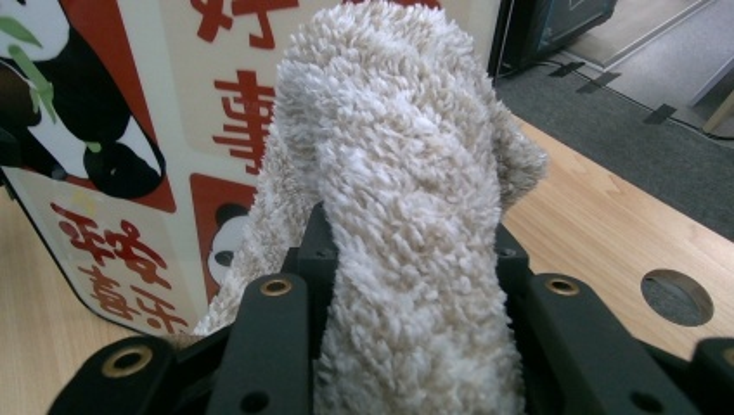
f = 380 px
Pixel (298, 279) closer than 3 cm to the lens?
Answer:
no
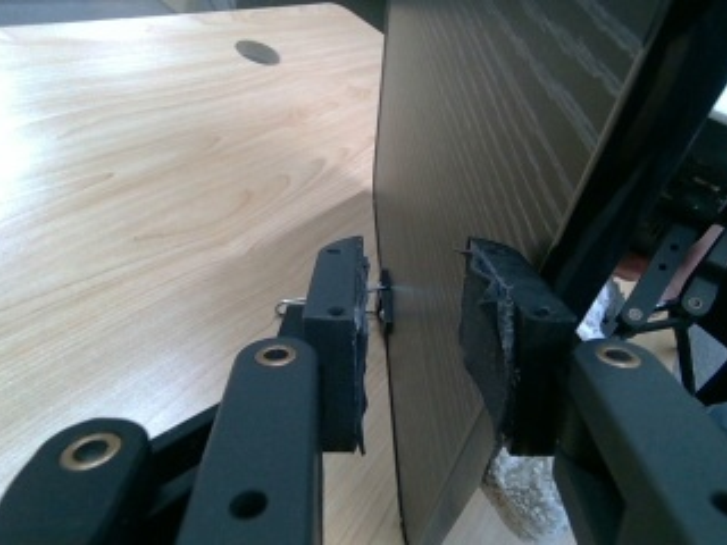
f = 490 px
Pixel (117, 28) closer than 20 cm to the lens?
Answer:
no
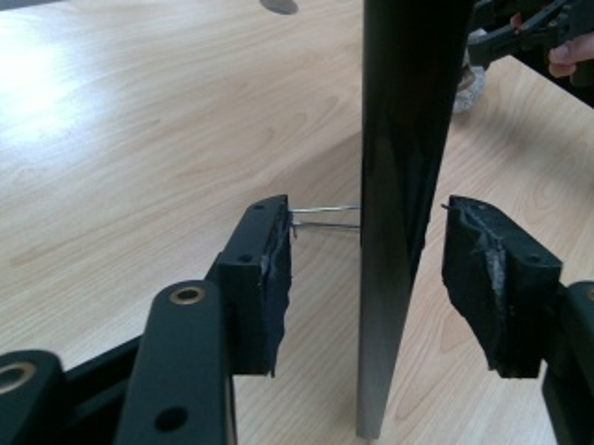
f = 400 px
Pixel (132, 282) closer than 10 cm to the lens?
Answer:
no
